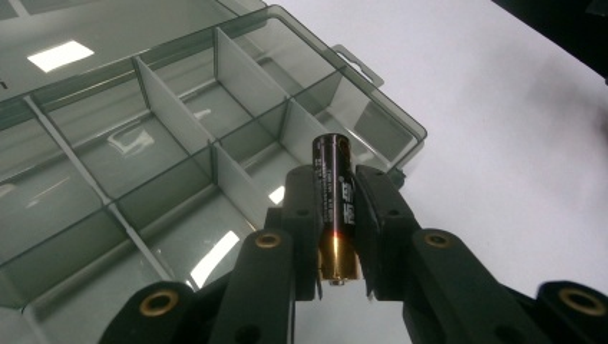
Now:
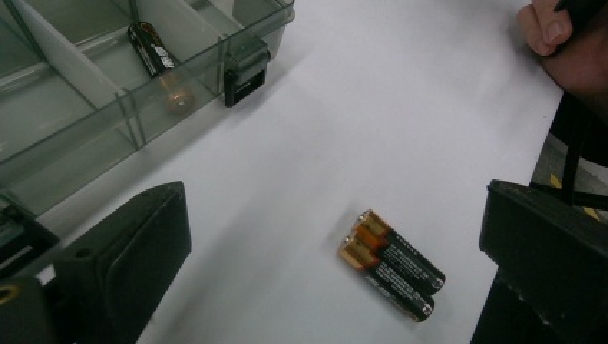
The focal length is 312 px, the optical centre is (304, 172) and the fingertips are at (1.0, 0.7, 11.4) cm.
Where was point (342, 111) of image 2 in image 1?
[454, 224]
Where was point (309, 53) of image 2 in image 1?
[419, 163]
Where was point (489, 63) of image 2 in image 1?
[588, 164]
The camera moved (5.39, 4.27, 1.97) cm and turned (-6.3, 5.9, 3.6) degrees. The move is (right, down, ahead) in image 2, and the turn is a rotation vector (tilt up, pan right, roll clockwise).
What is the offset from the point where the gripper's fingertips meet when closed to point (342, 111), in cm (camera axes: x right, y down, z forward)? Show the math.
Match in image 1: (454, 224)
Lens distortion: small
With the camera's turn undone = (454, 224) rotated by (6.3, -5.9, -3.6) degrees = (417, 180)
Shift in x = 417 - 342 = 75 px
Pixels from centre = 417 - 304 = 113 px
Depth = (focal length * move right - pixels from centre * move ahead) / shift = (312 * 5.39 - 113 * 1.97) / 75 = (1681.68 - 222.61) / 75 = 1459.07 / 75 = 19.5 cm
Right of the camera = (x - centre x) * depth / focal length = (342 - 304) * 19.5 / 312 = 2.4 cm
Down from the camera = (y - centre y) * depth / focal length = (111 - 172) * 19.5 / 312 = -3.8 cm
Offset = (right, down, depth) - fingertips = (2.4, -3.8, 19.5) - (1.0, 0.7, 11.4) = (1.4, -4.5, 8.1) cm
Is that point where the fingertips would close? no
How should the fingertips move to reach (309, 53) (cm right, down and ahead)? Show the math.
Match in image 1: (419, 163)
Lens distortion: small
With the camera's turn undone = (419, 163) rotated by (6.3, -5.9, -3.6) degrees = (383, 123)
Shift in x = 383 - 309 = 74 px
Pixels from centre = 383 - 304 = 79 px
Depth = (focal length * move right - pixels from centre * move ahead) / shift = (312 * 5.39 - 79 * 1.97) / 74 = (1681.68 - 155.63) / 74 = 1526.05 / 74 = 20.6 cm
Right of the camera = (x - centre x) * depth / focal length = (309 - 304) * 20.6 / 312 = 0.3 cm
Down from the camera = (y - centre y) * depth / focal length = (53 - 172) * 20.6 / 312 = -7.9 cm
Offset = (right, down, depth) - fingertips = (0.3, -7.9, 20.6) - (1.0, 0.7, 11.4) = (-0.7, -8.6, 9.2) cm
Is that point where the fingertips would close? no
